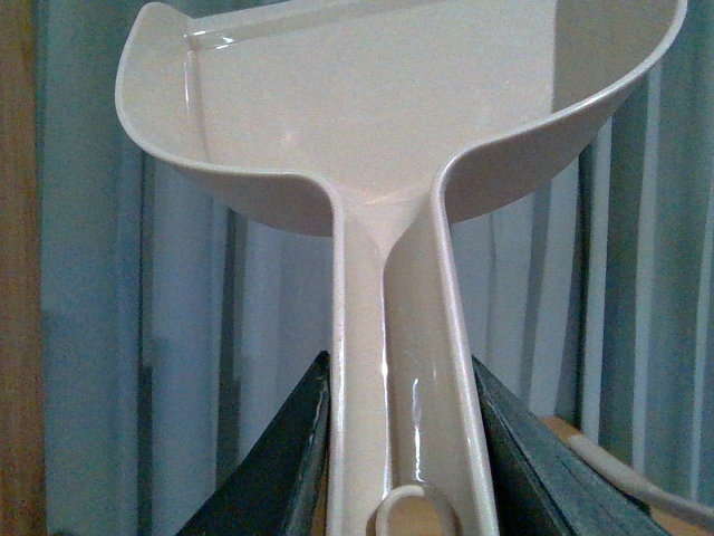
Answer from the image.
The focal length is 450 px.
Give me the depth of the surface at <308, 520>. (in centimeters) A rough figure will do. 7 cm
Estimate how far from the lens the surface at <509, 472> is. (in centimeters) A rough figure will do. 7 cm
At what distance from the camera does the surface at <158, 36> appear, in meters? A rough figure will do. 0.21 m
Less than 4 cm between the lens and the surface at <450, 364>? no
